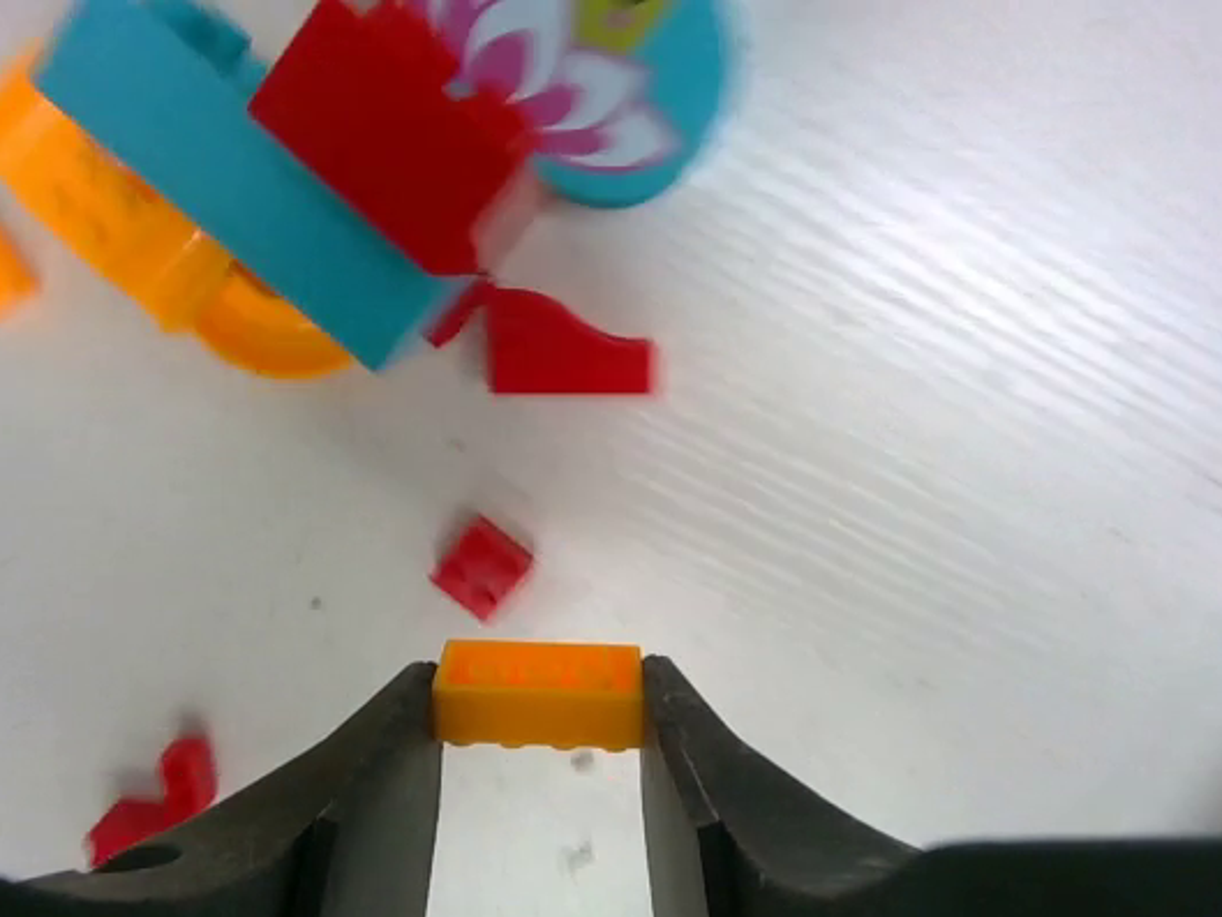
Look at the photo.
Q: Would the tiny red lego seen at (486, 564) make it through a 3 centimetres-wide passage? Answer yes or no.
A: Yes.
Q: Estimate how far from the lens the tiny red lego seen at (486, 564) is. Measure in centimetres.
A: 19.3
